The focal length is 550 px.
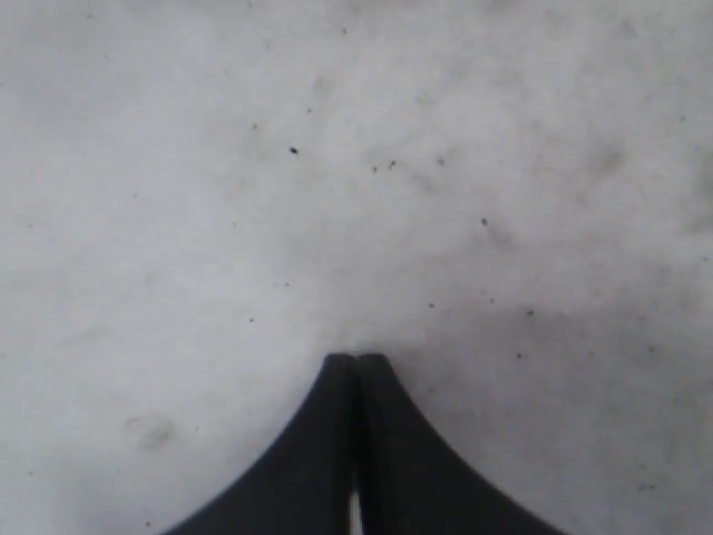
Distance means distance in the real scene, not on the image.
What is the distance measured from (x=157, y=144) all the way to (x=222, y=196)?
1.7cm

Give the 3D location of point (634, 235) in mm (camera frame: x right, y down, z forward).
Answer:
(57, -2, 114)

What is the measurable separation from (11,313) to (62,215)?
0.025m

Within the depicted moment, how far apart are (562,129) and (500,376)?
54 mm

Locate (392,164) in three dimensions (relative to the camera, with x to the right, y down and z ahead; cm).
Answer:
(0.7, -1.7, 11.4)

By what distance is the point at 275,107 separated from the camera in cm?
11.4

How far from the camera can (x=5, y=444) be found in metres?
0.123

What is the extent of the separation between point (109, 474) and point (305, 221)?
72mm

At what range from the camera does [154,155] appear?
0.115m

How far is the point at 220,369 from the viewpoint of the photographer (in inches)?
4.72

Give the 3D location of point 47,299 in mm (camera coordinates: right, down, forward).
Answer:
(-68, 12, 119)

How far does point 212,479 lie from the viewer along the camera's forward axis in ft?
0.402

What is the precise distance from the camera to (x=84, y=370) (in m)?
0.121

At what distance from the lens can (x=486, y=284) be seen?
0.381 ft

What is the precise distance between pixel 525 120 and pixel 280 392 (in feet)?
0.256

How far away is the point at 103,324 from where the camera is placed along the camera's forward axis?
0.120 m

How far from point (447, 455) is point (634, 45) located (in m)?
0.088

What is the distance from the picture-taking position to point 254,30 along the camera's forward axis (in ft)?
0.368
